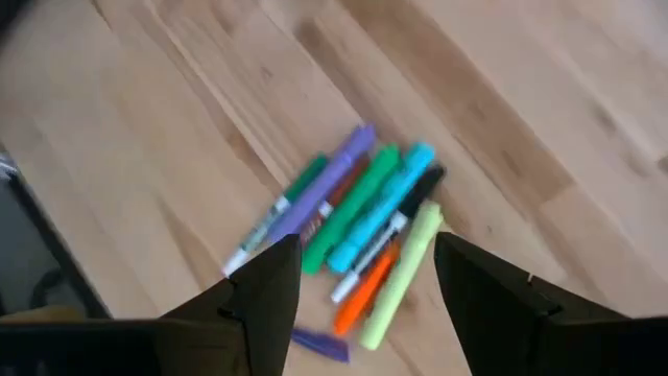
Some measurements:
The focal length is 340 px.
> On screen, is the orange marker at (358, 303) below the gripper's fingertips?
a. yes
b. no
a.
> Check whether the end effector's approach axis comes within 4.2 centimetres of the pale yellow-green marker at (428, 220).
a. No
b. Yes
a.
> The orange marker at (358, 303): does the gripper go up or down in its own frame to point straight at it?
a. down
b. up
a.
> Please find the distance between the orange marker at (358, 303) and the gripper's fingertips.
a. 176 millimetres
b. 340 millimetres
a.
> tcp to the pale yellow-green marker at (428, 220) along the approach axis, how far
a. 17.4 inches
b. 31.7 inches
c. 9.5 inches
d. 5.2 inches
d.
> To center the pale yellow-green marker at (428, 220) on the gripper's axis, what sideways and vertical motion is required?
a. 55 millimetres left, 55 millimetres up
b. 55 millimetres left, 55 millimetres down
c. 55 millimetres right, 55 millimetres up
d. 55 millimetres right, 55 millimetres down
d.
